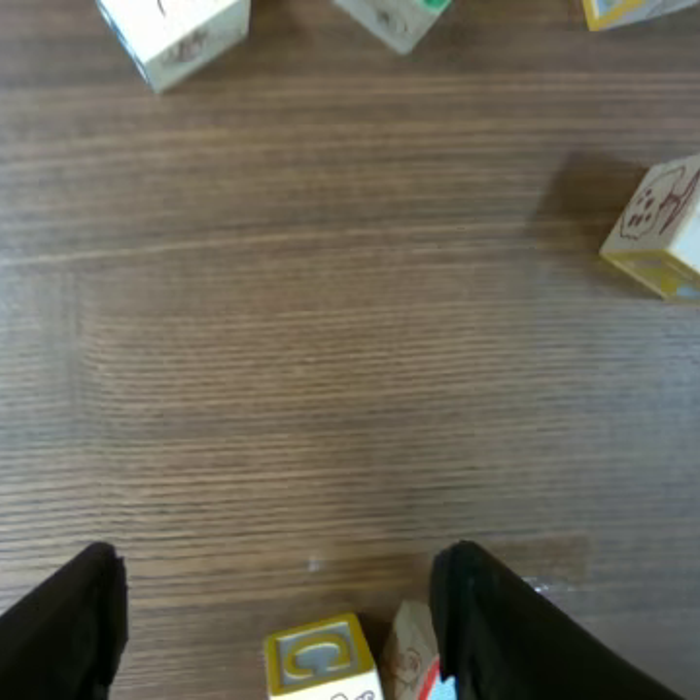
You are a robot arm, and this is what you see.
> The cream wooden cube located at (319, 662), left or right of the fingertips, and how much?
0.9 centimeters right
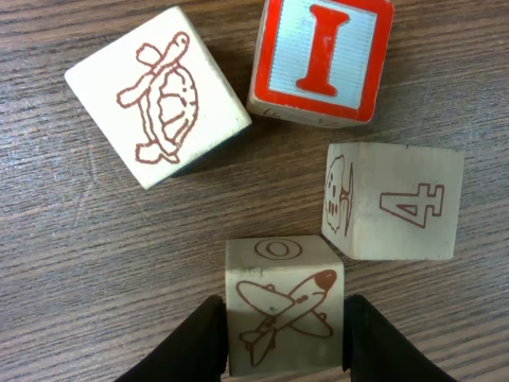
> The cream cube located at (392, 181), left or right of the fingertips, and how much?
2.7 centimeters right
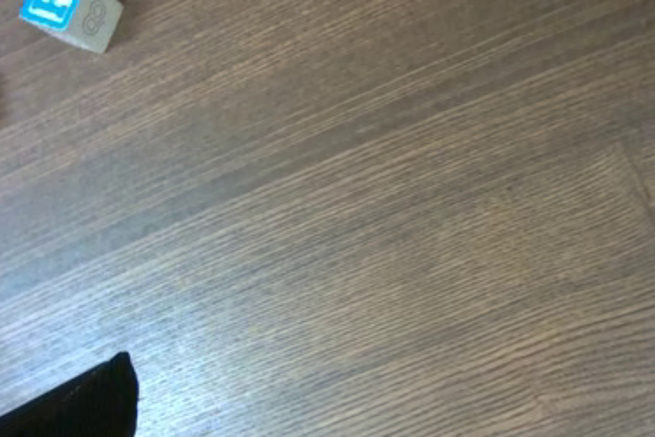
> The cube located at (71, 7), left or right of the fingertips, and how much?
17.3 centimeters left
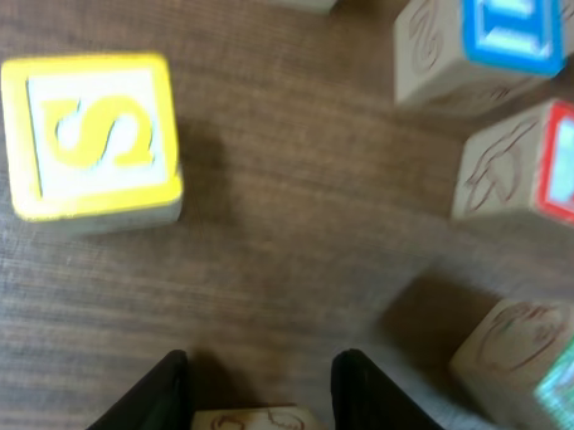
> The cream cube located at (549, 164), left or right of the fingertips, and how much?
7.0 centimeters right
